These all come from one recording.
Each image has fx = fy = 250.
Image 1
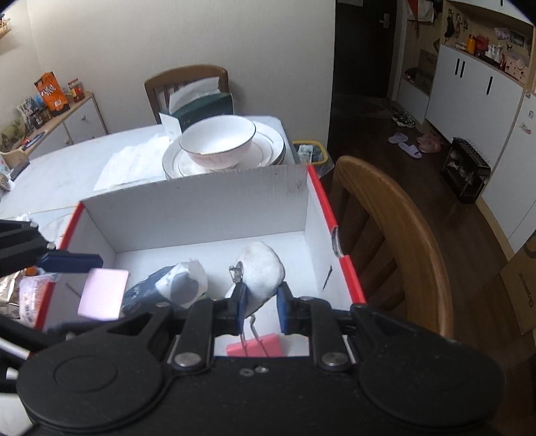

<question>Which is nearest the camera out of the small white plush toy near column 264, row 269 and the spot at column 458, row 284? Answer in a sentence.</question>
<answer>The small white plush toy near column 264, row 269 is closer.</answer>
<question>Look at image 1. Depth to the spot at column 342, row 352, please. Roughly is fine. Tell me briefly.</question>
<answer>About 6 cm.</answer>
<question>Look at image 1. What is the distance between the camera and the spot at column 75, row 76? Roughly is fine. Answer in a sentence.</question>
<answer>I'd estimate 91 cm.</answer>
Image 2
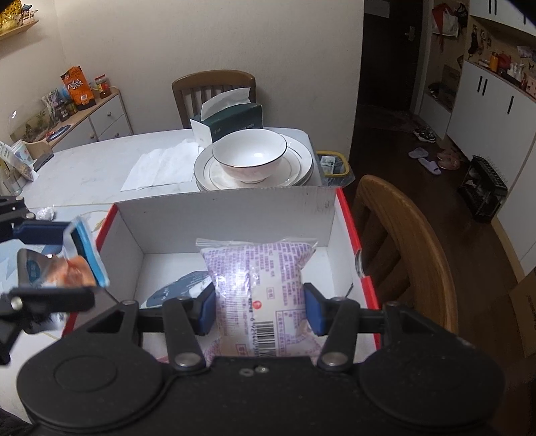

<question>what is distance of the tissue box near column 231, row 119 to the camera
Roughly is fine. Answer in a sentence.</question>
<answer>It's 50 cm away.</answer>
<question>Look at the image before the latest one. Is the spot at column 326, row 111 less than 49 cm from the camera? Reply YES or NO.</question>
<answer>NO</answer>
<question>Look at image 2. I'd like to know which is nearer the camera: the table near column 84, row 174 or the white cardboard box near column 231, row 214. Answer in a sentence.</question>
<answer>The white cardboard box is closer to the camera.</answer>
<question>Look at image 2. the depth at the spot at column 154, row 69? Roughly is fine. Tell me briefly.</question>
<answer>Looks like 103 cm.</answer>
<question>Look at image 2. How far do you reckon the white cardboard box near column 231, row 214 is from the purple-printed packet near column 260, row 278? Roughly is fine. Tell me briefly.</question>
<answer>Roughly 18 cm.</answer>
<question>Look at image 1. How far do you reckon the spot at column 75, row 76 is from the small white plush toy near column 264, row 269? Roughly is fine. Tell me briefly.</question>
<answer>Estimated: 158 cm.</answer>
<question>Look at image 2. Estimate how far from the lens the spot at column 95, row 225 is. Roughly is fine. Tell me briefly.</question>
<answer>Close to 42 cm.</answer>
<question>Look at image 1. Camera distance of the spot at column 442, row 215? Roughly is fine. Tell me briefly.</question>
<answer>Roughly 132 cm.</answer>
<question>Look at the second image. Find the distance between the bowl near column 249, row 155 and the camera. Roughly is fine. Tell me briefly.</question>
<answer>Estimated at 41 cm.</answer>
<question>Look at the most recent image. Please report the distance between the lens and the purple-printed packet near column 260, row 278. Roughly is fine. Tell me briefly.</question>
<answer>Close to 13 cm.</answer>
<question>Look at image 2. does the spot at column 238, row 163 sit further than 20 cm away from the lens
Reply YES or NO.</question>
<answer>YES</answer>
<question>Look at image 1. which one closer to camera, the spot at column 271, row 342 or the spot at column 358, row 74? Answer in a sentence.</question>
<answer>I'd say the spot at column 271, row 342.</answer>
